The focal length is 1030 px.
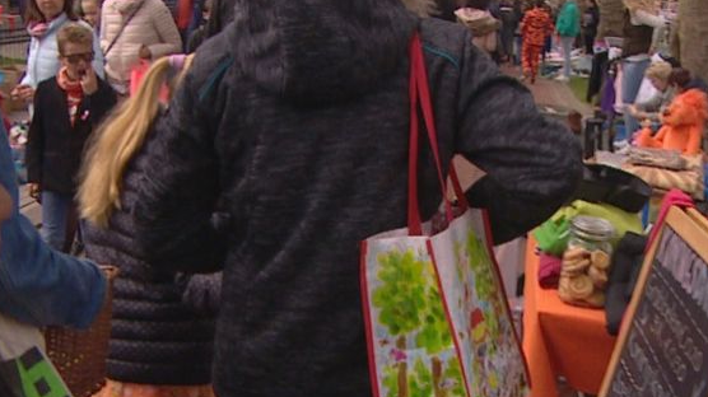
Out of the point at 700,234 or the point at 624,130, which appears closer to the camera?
the point at 700,234

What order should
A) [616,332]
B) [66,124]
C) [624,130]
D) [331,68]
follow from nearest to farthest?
[331,68], [616,332], [66,124], [624,130]

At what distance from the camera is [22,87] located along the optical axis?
26.5 ft

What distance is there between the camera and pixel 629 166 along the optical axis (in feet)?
16.2

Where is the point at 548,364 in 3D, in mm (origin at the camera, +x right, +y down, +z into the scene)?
(715, 612, 3750)

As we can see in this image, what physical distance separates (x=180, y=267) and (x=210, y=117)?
36cm

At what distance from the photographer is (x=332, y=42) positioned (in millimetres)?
1828

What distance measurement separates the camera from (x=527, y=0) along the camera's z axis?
29528 mm

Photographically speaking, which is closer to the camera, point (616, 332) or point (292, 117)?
point (292, 117)

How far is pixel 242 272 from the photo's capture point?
2029mm

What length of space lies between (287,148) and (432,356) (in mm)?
483

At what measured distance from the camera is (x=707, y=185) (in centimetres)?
478

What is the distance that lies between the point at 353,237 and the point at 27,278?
57 cm

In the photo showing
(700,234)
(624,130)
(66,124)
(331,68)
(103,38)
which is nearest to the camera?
(331,68)

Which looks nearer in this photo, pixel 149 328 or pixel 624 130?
pixel 149 328

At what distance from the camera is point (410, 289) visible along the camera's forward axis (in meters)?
1.93

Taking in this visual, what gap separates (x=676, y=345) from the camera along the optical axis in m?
2.30

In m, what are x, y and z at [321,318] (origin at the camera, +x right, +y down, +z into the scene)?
(-0.06, 0.23, 1.96)

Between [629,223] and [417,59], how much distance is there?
2398 millimetres

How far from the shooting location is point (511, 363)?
2.23 m

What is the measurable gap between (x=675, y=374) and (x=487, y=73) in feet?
2.72

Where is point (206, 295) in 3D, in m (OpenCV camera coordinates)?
(-0.32, 0.21, 2.30)

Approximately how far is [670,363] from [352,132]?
0.96 m
